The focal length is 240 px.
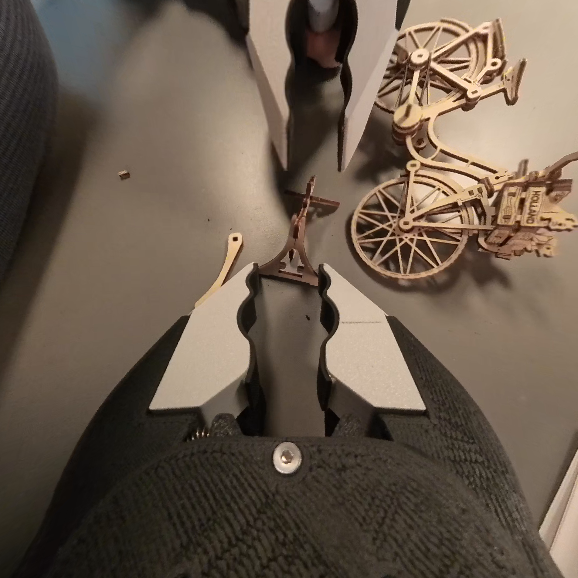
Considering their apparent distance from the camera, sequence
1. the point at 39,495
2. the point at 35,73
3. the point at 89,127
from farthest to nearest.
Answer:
the point at 89,127, the point at 35,73, the point at 39,495

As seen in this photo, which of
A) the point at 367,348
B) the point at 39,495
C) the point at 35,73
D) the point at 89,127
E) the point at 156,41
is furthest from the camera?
the point at 156,41

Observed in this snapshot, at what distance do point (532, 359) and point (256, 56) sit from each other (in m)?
0.22

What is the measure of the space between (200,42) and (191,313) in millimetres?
266

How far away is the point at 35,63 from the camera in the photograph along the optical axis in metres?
0.16

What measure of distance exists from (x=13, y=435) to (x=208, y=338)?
14.1cm

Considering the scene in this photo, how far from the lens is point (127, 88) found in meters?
0.20

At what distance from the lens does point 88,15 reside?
23.4 cm

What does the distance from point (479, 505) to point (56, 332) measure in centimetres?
20.2

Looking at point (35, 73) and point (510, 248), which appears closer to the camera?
point (510, 248)

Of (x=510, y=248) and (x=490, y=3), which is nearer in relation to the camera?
(x=510, y=248)

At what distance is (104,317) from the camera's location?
0.15 metres

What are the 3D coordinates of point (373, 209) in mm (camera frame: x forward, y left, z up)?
(166, -57, 54)

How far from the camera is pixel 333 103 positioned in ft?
0.64

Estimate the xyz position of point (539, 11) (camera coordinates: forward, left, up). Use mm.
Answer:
(222, -230, 254)

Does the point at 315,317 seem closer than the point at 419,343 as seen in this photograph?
No

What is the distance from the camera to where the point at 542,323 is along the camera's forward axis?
142mm

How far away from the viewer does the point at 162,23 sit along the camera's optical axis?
8.99 inches

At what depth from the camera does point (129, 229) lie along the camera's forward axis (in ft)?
0.55

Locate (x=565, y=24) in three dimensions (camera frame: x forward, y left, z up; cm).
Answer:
(21.7, -24.6, 23.6)

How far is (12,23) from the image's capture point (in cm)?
14.3

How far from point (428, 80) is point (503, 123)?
0.08 m

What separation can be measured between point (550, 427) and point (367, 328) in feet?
0.42
